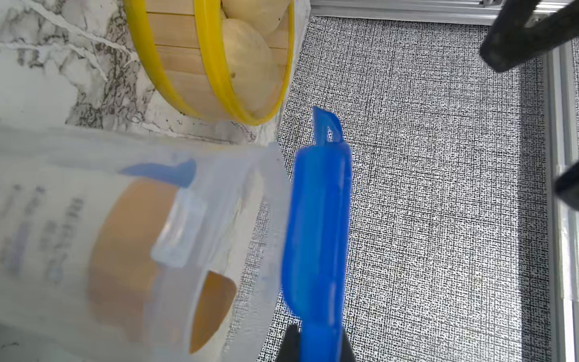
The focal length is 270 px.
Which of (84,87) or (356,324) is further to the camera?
(356,324)

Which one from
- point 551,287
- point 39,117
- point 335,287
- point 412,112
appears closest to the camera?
point 335,287

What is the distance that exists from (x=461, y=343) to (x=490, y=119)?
0.39m

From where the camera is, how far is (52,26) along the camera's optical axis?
16.1 centimetres

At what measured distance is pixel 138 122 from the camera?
220 millimetres

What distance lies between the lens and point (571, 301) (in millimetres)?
336

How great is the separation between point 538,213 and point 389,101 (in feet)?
1.08

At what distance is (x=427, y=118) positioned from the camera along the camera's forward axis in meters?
0.53

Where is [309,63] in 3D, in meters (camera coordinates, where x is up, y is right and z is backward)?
(0.248, 0.049, -0.627)

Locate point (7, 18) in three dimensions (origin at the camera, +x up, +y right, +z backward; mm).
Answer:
(71, -131, -143)

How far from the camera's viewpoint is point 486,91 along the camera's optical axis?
0.52 m

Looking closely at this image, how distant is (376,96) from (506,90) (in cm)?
25.5

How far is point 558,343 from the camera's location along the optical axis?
13.31 inches

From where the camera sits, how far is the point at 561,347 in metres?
0.33

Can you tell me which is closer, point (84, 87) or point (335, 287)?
point (335, 287)

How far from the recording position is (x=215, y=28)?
18.7 centimetres

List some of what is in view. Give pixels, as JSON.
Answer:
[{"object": "open clear tub", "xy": [104, 237]}, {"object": "blue clip lid", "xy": [318, 237]}, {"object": "orange cap", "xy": [138, 245]}]

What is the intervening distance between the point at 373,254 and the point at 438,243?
0.11m
